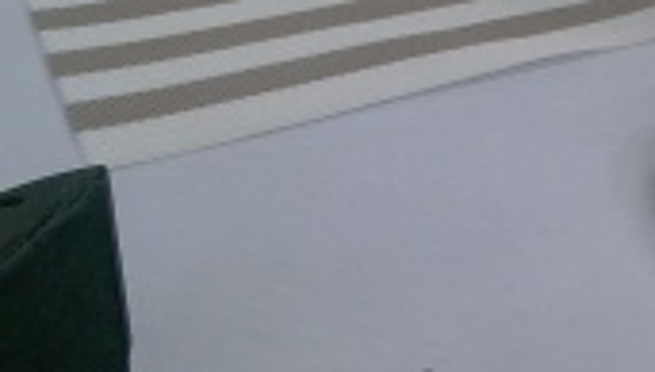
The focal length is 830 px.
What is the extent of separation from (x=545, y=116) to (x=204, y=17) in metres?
0.11

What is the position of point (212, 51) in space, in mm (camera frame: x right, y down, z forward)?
(-32, -39, 245)

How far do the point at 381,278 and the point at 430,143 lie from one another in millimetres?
48

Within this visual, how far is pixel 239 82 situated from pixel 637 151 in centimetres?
11.3

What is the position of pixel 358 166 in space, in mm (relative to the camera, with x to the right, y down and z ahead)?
(9, -5, 215)

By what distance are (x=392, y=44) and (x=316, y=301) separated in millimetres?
97

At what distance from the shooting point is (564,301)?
0.19m

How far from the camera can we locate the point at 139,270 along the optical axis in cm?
19.2

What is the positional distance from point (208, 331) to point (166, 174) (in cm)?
4.8

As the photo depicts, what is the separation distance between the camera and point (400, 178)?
21.3cm

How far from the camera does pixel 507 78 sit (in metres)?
0.24

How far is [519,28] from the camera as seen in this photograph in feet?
0.86

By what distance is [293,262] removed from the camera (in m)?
0.19

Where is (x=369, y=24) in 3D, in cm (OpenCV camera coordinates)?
(1.4, -5.0, 25.8)

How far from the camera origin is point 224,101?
230 millimetres

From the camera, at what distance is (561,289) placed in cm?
18.9

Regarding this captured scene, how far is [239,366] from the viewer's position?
0.17 meters
